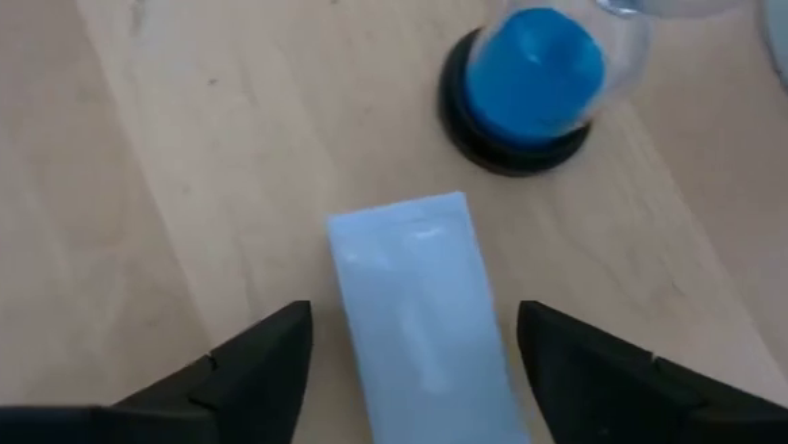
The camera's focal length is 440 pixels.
How would the gripper need to translate, in its own coordinates, for its tips to touch the blue-sand hourglass? Use centimetres. Just the number. Count right and down and forward as positive. [2.8, -5.8, 1.3]
